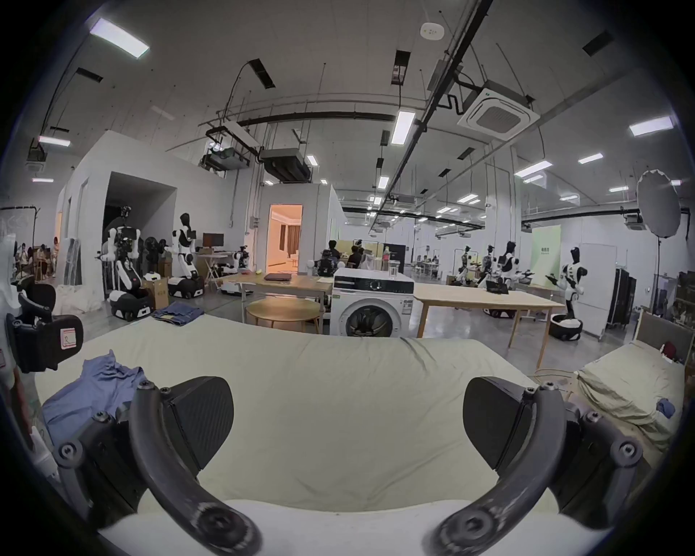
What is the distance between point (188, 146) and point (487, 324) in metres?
8.285

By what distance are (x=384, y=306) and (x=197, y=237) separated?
5.329 m

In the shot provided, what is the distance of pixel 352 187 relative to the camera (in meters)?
7.658

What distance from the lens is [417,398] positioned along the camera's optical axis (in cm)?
57.2

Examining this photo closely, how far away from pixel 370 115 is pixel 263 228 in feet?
15.615

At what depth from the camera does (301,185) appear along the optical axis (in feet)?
20.199

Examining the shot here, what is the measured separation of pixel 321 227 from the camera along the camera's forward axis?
6.327 meters

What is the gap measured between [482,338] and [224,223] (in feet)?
22.724

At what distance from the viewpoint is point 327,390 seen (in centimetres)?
60.5

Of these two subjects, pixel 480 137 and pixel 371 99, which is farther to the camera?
pixel 480 137

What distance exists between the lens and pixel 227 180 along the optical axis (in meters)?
5.320

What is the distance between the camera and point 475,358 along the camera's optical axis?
82.6cm

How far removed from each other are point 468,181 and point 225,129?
8106 millimetres

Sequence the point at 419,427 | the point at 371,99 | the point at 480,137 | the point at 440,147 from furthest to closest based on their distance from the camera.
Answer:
the point at 440,147, the point at 480,137, the point at 371,99, the point at 419,427

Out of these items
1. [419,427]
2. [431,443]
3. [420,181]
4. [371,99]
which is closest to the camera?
[431,443]

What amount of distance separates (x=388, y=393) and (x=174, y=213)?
5.451 m

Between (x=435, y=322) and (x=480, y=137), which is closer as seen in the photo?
(x=435, y=322)

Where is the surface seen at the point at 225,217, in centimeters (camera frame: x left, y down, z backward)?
(377.6, -187.0, -547.2)

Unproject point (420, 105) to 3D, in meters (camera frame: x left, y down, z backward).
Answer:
(-1.450, -3.456, -2.993)

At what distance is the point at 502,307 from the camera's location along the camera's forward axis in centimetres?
136.8

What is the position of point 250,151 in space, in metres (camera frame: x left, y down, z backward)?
(2.740, -3.576, -4.698)

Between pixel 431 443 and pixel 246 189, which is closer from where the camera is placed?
pixel 431 443

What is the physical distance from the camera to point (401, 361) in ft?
2.691
